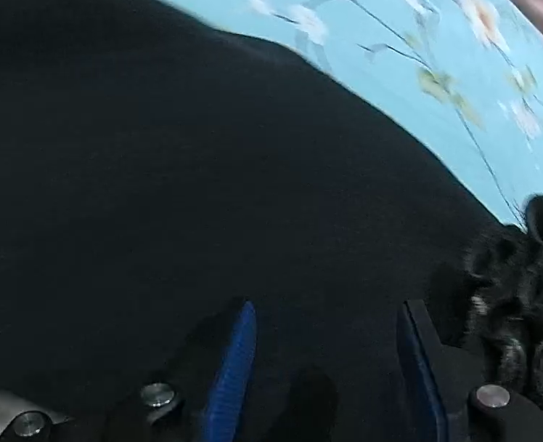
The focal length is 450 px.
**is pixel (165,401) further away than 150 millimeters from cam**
No.

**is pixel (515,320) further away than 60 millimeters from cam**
Yes.

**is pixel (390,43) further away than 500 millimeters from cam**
No.

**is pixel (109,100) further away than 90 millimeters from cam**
Yes.

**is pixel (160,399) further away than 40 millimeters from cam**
Yes.

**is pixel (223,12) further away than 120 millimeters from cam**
Yes.

